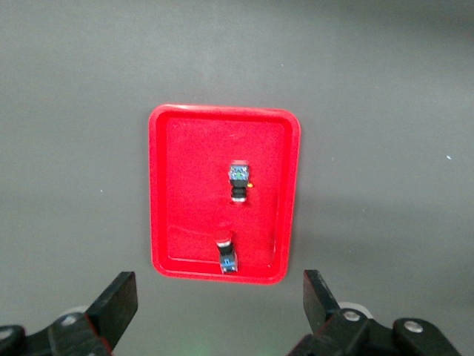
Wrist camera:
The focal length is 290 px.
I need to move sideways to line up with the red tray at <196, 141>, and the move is 2.7in left.
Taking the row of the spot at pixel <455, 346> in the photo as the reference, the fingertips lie above it.
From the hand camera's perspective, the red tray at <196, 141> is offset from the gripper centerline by 4.1in up.
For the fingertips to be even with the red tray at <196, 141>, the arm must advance 14.9in.
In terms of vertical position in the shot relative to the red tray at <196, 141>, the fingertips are further down.
